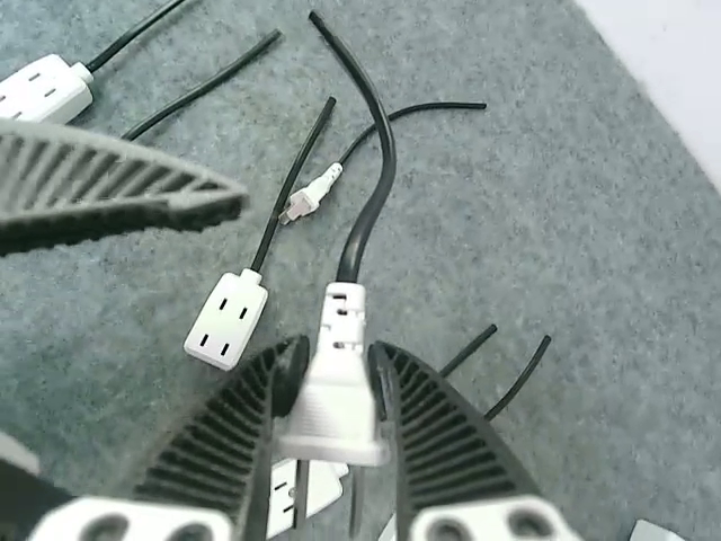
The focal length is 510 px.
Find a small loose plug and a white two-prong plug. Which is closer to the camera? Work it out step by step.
Small loose plug: at (310, 195), depth ≈ 29.9 cm
White two-prong plug: at (335, 395), depth ≈ 10.9 cm
Comparison: 10.9 < 29.9
Answer: white two-prong plug
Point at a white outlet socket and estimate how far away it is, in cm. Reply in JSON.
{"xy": [227, 319], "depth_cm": 28.0}
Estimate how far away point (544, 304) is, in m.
0.336
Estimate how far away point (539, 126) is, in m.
0.372
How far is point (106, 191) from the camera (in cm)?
9.7
